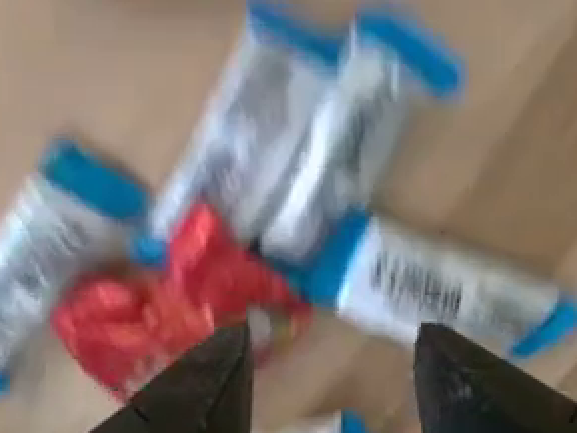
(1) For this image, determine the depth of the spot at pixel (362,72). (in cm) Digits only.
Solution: 18.0
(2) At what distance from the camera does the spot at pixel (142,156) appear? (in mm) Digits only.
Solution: 208
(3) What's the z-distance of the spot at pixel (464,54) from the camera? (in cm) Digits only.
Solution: 19.8
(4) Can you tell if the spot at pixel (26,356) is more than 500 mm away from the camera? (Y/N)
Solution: N
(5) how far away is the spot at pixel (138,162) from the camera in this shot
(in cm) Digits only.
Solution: 20.8
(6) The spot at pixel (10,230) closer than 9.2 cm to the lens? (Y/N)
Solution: N
